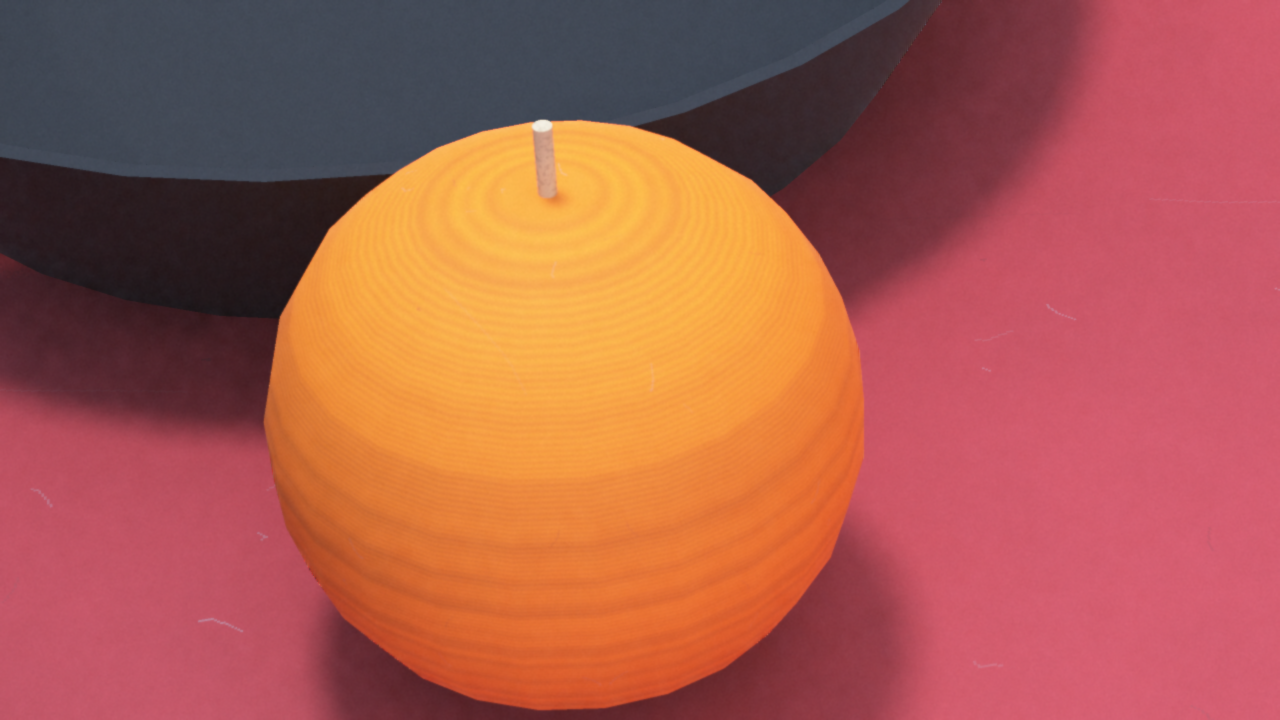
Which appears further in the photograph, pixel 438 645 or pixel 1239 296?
pixel 1239 296

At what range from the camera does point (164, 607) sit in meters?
0.42

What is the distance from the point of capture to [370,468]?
0.36 m

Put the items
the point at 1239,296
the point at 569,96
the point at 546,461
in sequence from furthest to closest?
the point at 569,96 → the point at 1239,296 → the point at 546,461

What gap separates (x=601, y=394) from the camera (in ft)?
1.16

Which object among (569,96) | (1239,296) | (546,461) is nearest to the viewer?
(546,461)

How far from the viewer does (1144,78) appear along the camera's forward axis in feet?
1.68

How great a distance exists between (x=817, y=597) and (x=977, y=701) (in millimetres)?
30

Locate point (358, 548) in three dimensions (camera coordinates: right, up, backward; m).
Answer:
(-0.035, -0.024, -0.367)

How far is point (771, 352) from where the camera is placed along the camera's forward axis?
1.196 feet

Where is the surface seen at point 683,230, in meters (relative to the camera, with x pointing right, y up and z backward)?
(0.005, 0.016, -0.367)

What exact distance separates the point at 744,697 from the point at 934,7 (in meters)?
0.14

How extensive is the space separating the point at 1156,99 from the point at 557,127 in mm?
156

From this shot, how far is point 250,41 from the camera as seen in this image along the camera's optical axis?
1.729 ft

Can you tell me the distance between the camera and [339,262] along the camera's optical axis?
37.5 cm

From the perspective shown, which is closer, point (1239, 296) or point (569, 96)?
point (1239, 296)

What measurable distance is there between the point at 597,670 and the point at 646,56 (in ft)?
0.57

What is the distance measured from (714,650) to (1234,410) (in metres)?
0.11

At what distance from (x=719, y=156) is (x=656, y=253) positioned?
0.10 m

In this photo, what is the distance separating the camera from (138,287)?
1.541ft

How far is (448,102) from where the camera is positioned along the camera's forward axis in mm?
509

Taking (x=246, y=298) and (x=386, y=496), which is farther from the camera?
(x=246, y=298)

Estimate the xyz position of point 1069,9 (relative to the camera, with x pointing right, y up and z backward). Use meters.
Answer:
(0.077, 0.063, -0.530)
